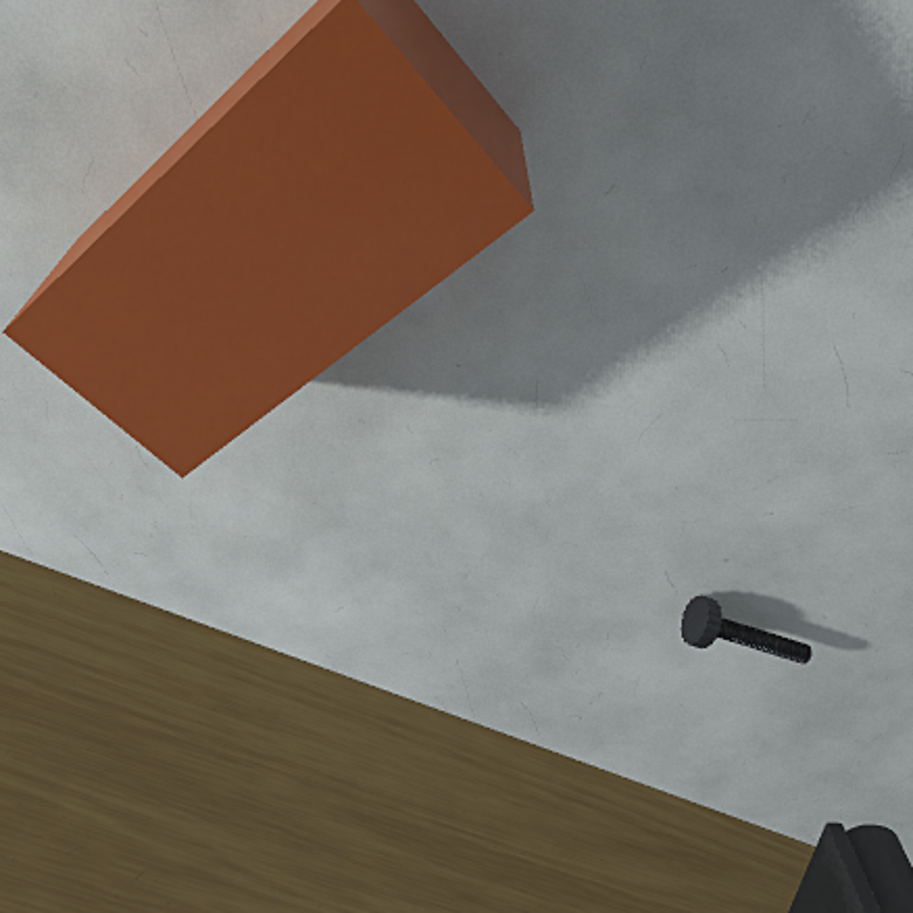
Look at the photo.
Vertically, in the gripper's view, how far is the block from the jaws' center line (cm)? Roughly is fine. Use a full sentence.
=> In the gripper's frame, the block sits relative to its pointing line, up or down, at 3 centimeters up.
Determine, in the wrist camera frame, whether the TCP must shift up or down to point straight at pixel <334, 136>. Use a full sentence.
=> In this camera frame, the fingers aim at pixel <334, 136> once they move up.
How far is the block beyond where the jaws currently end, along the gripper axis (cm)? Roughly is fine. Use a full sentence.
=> Counting only the direction the gripper points, the block is ahead of the jaw tips by 14 centimeters.
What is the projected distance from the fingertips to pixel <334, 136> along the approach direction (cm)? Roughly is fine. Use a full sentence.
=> Counting only the direction the gripper points, pixel <334, 136> is ahead of the jaw tips by 14 centimeters.
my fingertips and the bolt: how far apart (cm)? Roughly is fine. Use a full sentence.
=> The separation between the fingertips and the bolt measures 26 centimeters.
